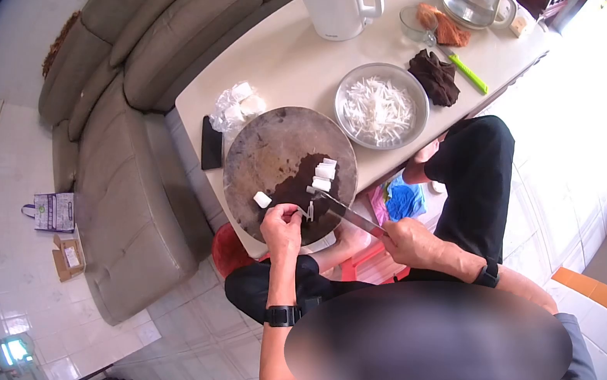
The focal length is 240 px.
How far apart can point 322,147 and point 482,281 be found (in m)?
0.39

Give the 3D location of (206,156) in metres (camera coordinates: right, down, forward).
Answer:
(-0.269, -0.096, 0.620)

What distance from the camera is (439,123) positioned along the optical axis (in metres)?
0.45

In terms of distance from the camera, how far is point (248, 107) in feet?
1.79

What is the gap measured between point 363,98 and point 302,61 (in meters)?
0.20

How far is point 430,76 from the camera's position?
17.18 inches

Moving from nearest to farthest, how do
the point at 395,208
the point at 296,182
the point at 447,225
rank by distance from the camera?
the point at 447,225 < the point at 296,182 < the point at 395,208

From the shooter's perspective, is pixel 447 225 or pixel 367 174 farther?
pixel 367 174

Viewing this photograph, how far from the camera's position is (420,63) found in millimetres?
456

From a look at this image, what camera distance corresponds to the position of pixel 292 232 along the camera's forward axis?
41.5cm

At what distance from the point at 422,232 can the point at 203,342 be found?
1.51 meters

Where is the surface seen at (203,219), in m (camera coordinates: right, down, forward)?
(-0.509, 0.147, 1.127)

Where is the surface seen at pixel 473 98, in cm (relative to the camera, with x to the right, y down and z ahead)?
(40.1, -22.4, 43.1)

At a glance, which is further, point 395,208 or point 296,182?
point 395,208

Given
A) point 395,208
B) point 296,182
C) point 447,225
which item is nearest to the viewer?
point 447,225

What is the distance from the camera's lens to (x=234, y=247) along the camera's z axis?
2.984 ft

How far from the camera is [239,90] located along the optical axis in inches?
20.83

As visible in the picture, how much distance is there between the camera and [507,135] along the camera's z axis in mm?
319

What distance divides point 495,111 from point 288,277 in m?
1.11

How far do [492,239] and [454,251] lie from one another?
0.331ft

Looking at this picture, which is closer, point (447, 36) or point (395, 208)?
point (447, 36)

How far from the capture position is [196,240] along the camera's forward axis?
3.194 feet

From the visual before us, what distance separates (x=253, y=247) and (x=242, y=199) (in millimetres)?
120
